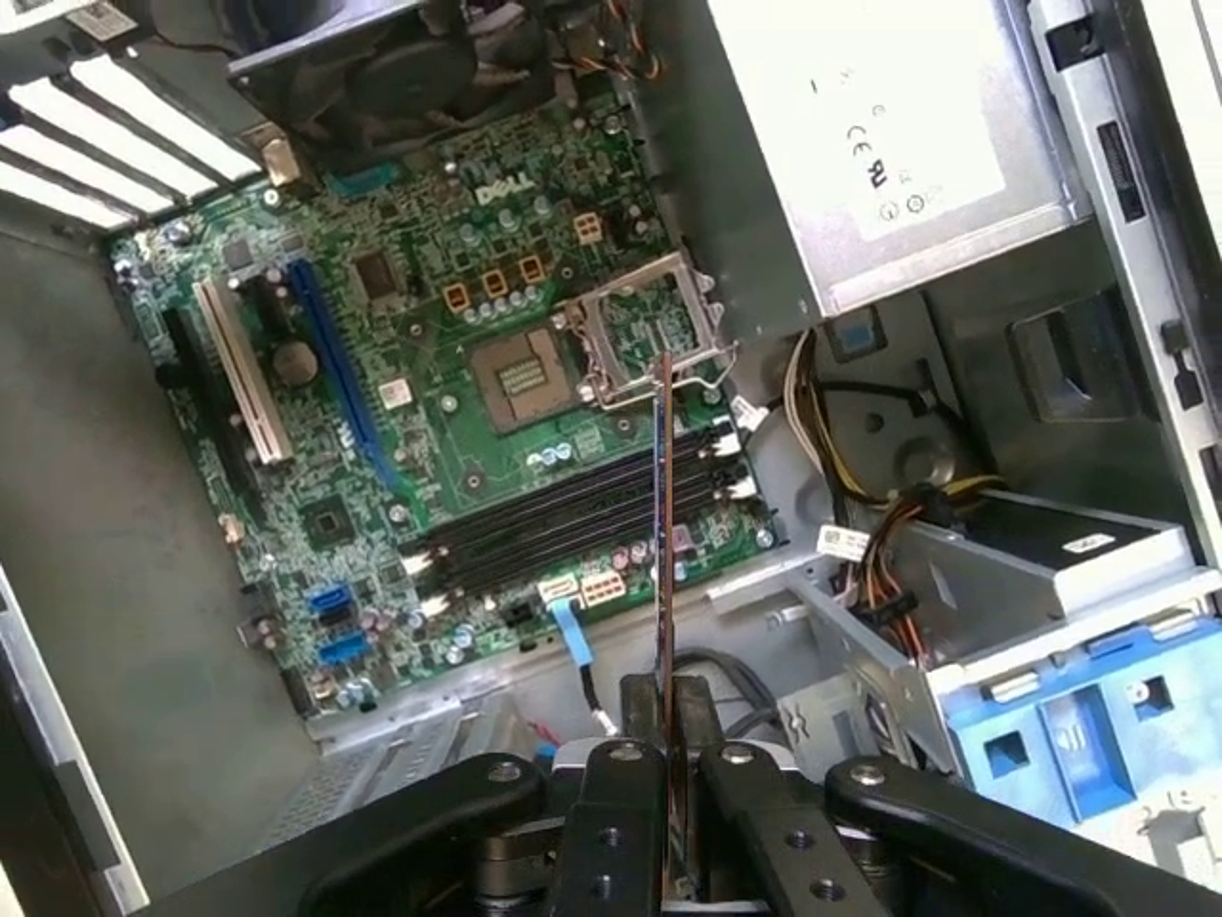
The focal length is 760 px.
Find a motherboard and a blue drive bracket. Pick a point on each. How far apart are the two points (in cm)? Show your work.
Motherboard: pixel (405, 352), depth: about 35.0 cm
Blue drive bracket: pixel (1117, 721), depth: about 20.8 cm
Difference in the image plane: about 26.7 cm
Depth difference = 35.0 - 20.8 = 14.2 cm
Total distance = sqrt(difference in the image plane^2 + depth difference^2) = sqrt(26.7^2 + 14.2^2) = 30.2 cm
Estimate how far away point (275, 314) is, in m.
0.343
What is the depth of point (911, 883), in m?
0.099
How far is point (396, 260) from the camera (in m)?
0.347
